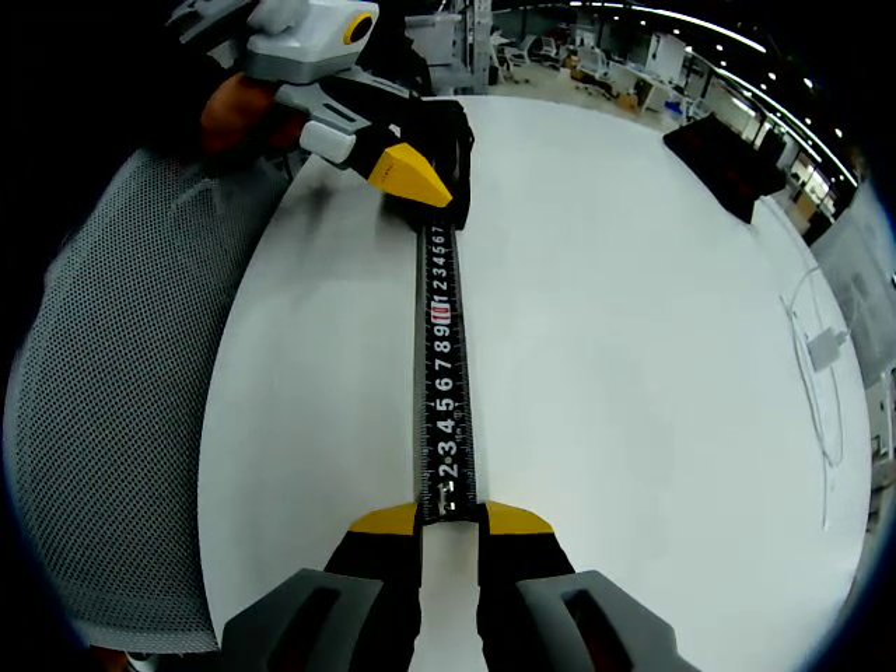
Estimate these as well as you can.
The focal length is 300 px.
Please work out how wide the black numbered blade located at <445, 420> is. about 2.2 centimeters
